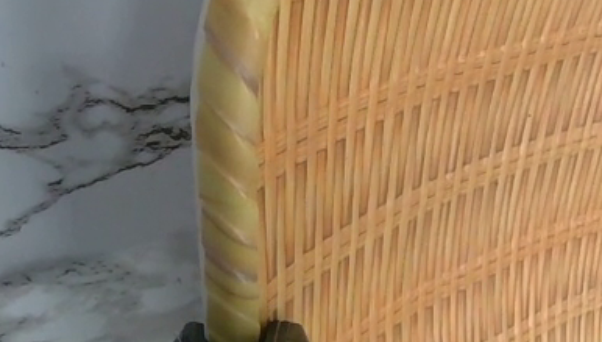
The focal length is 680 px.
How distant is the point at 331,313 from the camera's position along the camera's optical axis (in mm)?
168

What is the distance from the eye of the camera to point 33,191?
0.152 meters

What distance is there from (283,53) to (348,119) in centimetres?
2.4

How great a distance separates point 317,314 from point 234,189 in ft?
0.193

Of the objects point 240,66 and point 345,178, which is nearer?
point 240,66

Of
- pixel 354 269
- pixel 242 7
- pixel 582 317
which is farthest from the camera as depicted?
pixel 582 317

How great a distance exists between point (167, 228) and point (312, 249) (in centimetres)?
4.0

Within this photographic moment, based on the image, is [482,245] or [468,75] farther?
[482,245]

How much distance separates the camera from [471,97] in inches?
6.80

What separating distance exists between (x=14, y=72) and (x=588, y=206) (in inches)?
6.65

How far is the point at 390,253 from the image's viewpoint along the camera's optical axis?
17.6 cm

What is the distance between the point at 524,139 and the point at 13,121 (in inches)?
5.14

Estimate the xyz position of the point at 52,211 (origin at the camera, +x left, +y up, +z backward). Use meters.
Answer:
(0.058, -0.010, -0.156)

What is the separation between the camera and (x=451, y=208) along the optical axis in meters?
0.183

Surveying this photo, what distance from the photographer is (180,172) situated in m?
0.167

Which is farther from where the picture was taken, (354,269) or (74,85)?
(354,269)

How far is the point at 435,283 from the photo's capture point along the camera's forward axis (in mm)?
190

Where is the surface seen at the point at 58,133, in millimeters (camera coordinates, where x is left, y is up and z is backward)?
(54, 8, -150)

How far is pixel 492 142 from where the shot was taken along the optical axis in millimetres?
182

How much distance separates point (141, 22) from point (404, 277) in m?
0.093

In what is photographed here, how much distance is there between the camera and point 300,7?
134 millimetres

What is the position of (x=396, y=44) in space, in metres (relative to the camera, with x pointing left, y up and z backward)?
(-0.021, 0.027, -0.152)

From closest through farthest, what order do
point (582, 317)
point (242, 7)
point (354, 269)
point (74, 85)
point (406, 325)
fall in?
point (242, 7) < point (74, 85) < point (354, 269) < point (406, 325) < point (582, 317)
